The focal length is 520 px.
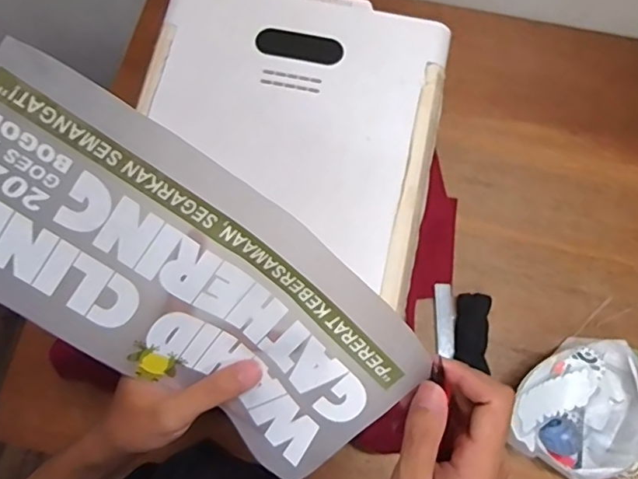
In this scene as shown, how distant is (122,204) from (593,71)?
3.114 feet

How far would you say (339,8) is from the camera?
0.776 m

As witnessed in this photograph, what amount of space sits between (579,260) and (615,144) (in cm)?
22.7

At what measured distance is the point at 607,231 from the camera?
0.860 m

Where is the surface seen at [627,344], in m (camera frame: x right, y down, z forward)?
(0.449, 0.154, 0.759)

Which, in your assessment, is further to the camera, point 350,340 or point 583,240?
point 583,240

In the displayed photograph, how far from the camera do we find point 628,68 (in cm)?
96.9

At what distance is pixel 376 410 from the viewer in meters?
0.310

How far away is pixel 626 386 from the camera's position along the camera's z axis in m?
0.753

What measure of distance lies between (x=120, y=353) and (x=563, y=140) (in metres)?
0.843

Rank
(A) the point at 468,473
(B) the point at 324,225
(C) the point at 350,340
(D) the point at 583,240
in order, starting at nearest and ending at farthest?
(A) the point at 468,473 → (C) the point at 350,340 → (B) the point at 324,225 → (D) the point at 583,240

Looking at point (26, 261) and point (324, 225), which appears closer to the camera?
point (26, 261)

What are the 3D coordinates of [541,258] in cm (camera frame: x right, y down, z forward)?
(35.8, 3.2, 84.7)

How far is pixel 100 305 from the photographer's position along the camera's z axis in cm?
30.0

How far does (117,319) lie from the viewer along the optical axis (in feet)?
1.003

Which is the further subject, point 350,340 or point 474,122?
point 474,122

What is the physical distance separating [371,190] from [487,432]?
1.443 feet

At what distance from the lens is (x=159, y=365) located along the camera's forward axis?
319mm

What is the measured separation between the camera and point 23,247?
0.286 m

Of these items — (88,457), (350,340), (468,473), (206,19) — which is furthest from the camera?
(206,19)

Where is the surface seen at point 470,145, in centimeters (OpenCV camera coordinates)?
(25.2, -15.5, 88.5)

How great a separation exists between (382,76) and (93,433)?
0.570m

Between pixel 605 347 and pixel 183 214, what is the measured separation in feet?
2.325
